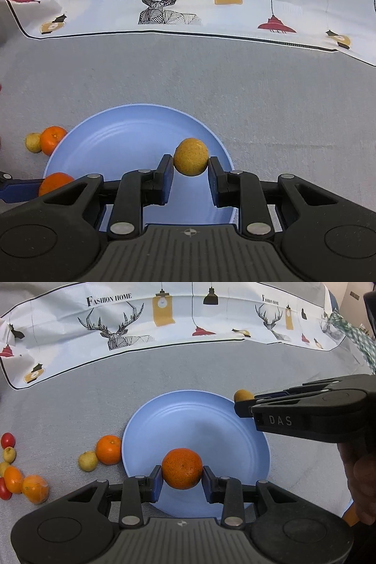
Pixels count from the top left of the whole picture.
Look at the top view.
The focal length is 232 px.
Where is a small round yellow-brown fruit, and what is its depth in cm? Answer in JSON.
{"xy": [191, 156], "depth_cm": 14.1}
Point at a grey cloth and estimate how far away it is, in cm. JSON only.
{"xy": [286, 100], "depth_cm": 30.7}
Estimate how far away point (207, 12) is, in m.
0.444
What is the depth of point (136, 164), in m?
0.244
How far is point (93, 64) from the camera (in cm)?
34.9
